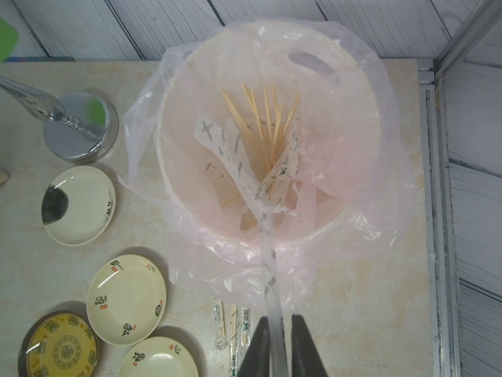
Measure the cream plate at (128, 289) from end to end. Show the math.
Real span ≈ 15.0 cm
Edges: (91, 284), (161, 316)
Span in the image = √((161 − 91)² + (316 − 284)²) = 77 px
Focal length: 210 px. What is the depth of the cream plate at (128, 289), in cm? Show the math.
Distance from the camera = focal length × real span / span in the image = 210 × 15.0 / 77 = 40.9 cm
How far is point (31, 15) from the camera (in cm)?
41.0
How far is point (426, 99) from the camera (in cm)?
44.7
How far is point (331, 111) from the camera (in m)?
0.210
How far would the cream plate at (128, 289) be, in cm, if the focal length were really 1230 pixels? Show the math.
Distance from the camera = focal length × real span / span in the image = 1230 × 15.0 / 77 = 239.6 cm
